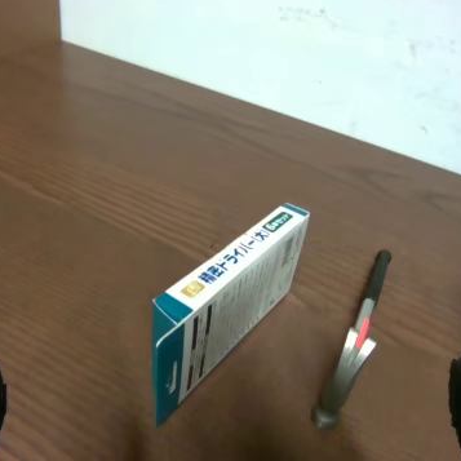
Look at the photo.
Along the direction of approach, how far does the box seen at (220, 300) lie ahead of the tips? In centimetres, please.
11.7
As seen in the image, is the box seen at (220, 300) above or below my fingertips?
above
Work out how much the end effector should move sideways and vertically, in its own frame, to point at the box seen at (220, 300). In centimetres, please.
1.1 to the left, 6.2 down
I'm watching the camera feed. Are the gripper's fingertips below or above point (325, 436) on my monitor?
above
